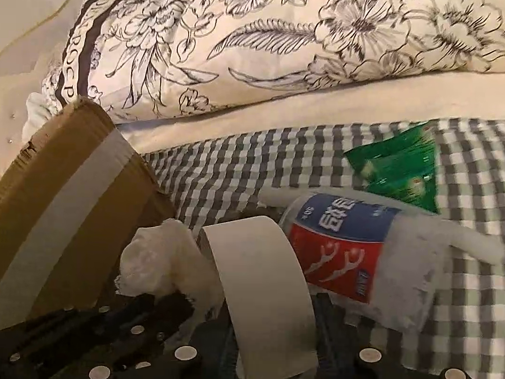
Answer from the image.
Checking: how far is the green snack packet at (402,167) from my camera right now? The camera is 177 millimetres from the green snack packet at (402,167).
